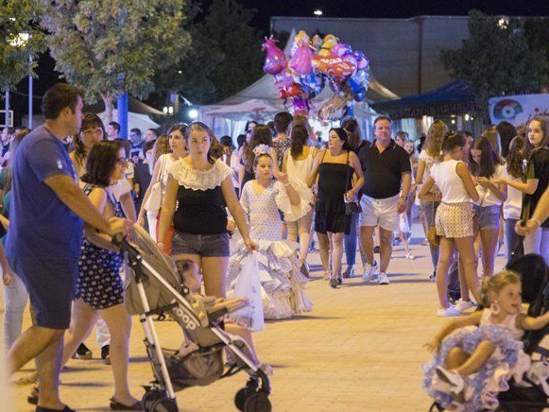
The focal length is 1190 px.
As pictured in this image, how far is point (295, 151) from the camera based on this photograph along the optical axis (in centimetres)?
1596

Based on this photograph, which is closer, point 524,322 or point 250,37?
point 524,322

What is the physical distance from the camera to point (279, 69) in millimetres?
29871

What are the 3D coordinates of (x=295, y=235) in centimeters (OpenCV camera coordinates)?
(31, 44, 1754)

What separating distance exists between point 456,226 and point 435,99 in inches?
1296

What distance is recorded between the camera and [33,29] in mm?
25524

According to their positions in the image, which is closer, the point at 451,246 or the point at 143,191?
the point at 451,246

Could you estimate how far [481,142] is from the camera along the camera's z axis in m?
13.7

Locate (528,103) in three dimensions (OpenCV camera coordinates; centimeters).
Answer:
(785, -317, 3660)

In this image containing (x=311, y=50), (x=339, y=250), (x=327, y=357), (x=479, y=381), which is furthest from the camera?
(x=311, y=50)

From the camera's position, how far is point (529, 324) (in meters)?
6.75

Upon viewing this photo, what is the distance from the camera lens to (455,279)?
45.1 feet

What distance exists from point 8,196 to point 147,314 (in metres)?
3.97

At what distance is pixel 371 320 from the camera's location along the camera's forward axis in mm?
12542

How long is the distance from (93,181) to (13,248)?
1.18 meters

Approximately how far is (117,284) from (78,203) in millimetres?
1023

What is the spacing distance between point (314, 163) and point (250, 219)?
3.25 metres

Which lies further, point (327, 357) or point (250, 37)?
point (250, 37)

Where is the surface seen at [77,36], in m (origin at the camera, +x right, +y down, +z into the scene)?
(-6.09, -5.26, 37.00)

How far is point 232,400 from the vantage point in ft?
28.1

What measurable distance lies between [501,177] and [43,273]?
296 inches

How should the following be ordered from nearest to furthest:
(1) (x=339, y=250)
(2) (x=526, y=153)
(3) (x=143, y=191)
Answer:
(2) (x=526, y=153), (1) (x=339, y=250), (3) (x=143, y=191)

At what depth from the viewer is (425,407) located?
26.4 feet
